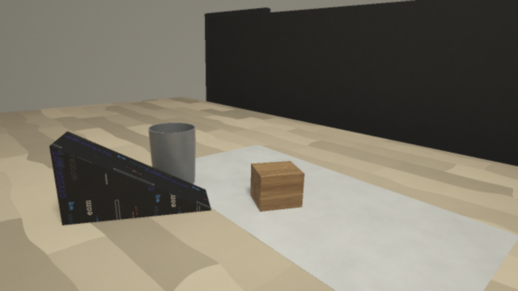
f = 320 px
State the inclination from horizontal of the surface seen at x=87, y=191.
90 degrees
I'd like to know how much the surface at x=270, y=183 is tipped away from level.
90 degrees
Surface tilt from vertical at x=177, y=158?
2 degrees
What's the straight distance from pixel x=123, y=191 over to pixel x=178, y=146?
86 millimetres
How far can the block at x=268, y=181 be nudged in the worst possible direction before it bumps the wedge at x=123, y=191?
50 millimetres
